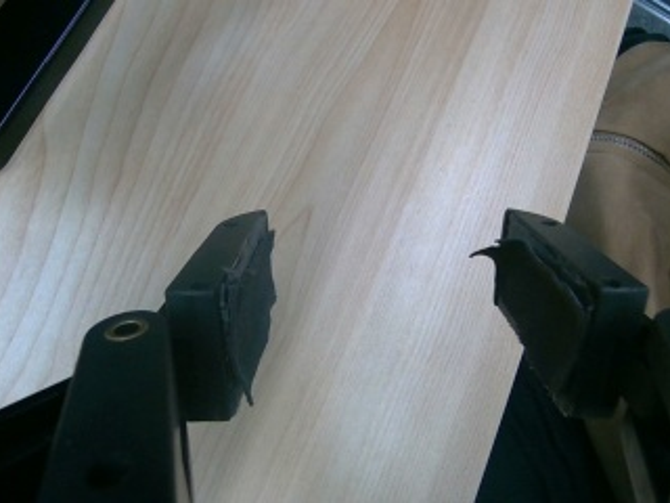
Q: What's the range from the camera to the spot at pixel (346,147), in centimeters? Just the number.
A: 22.5
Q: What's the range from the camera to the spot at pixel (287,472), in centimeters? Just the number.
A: 19.8
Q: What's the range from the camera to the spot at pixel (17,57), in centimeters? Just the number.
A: 19.7
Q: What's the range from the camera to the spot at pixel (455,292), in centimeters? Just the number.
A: 22.2
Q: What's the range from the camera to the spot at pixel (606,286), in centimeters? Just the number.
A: 7.2
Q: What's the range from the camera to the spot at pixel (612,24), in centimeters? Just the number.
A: 26.4
